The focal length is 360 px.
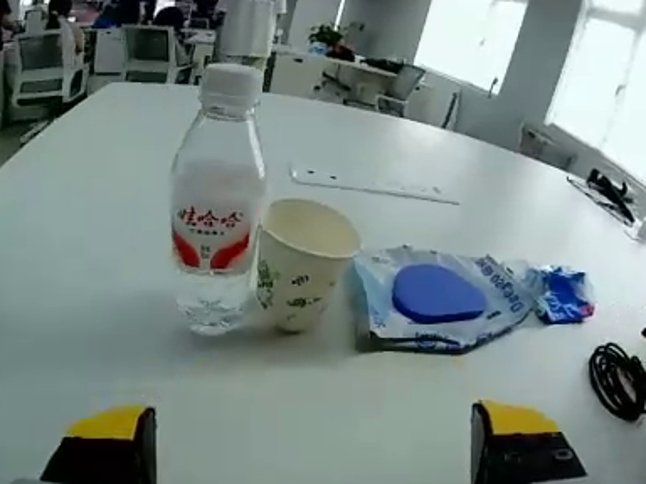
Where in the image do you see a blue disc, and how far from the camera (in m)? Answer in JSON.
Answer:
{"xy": [441, 296], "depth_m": 0.324}

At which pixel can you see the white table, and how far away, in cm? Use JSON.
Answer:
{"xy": [17, 308], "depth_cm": 19.9}

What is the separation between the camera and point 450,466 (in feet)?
0.626

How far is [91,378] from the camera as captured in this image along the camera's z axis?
181 mm

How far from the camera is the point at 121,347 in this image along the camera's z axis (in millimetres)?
210

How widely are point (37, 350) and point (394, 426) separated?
0.255 m

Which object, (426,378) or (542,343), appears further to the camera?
(542,343)

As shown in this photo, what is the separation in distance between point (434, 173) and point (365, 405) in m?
0.553

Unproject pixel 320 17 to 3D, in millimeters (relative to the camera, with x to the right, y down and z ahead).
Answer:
(-20, -3787, 5130)

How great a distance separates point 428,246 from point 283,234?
0.233 m

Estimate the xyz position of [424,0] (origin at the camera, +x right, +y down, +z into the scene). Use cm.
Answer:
(145.9, -343.3, 404.6)

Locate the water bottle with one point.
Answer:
[217, 204]

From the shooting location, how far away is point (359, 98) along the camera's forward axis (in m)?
3.450

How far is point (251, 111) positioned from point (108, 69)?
16.552 feet

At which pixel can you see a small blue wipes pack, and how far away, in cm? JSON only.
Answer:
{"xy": [562, 293], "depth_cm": 39.4}

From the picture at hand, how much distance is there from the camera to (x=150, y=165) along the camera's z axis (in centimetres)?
43.7

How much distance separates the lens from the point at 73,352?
192 mm

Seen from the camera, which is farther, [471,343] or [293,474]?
[471,343]

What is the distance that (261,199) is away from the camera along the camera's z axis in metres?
0.197

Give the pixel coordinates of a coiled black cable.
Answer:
(619, 377)

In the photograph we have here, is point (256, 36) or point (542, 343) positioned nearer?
point (542, 343)

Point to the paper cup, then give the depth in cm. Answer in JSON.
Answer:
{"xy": [301, 264], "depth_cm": 21.9}

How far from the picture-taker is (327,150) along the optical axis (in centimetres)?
63.1
